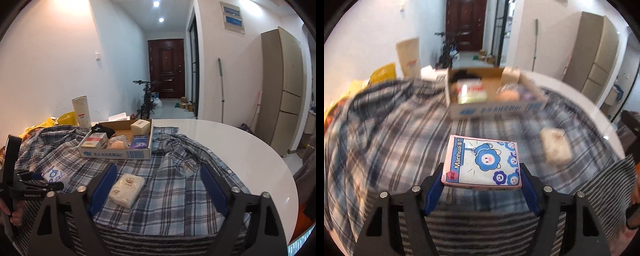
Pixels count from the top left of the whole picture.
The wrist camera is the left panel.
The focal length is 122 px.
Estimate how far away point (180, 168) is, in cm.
27.7
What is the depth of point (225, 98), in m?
1.363
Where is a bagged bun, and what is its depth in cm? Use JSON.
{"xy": [117, 143], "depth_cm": 34.0}
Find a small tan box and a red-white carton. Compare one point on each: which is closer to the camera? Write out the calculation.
Small tan box: at (140, 126), depth ≈ 41.5 cm
Red-white carton: at (94, 140), depth ≈ 35.1 cm
Depths: 35.1 < 41.5
Closer: red-white carton
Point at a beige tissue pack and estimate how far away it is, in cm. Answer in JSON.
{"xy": [126, 190], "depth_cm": 21.7}
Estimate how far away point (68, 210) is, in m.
0.051
